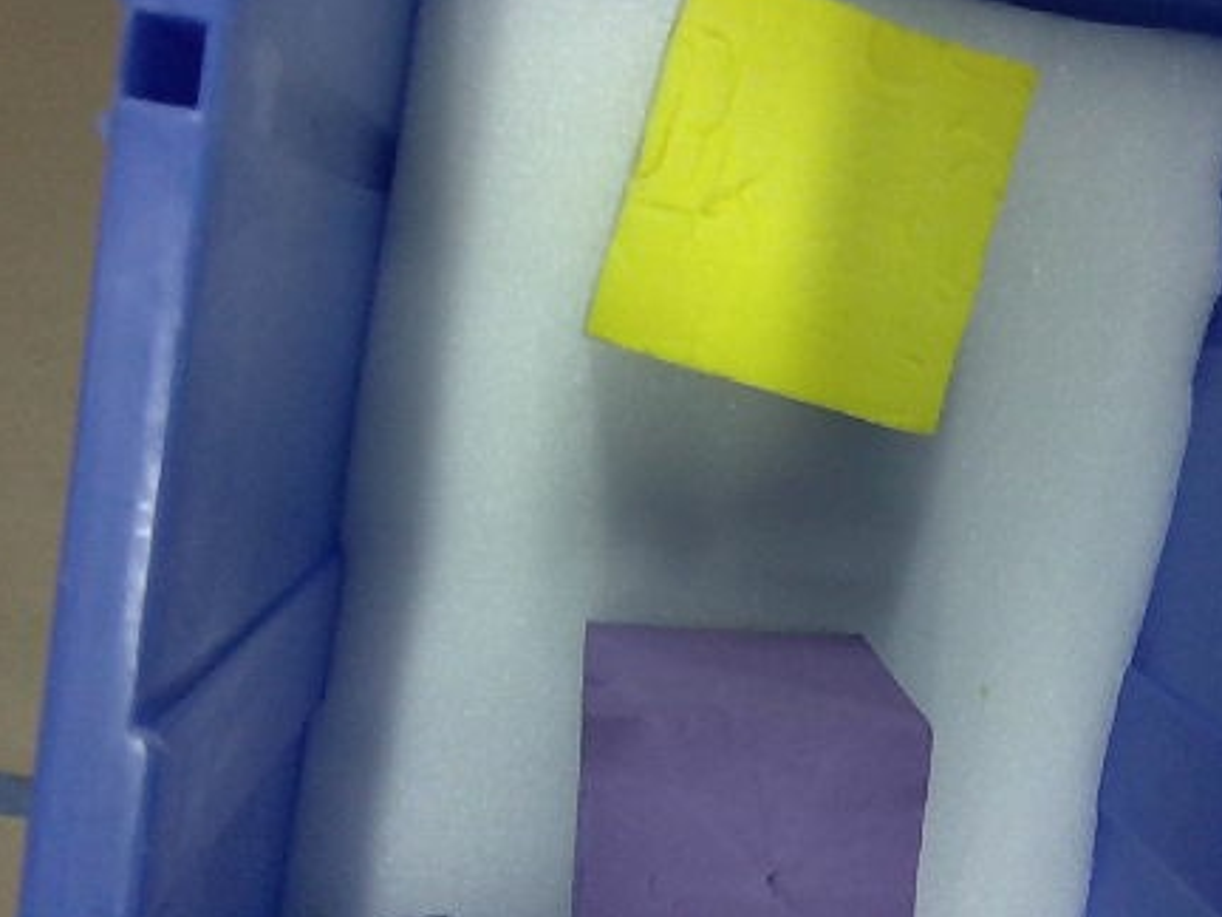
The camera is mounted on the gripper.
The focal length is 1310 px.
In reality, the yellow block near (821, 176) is 56 mm wide.
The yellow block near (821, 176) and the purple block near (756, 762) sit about 94 mm from each other.
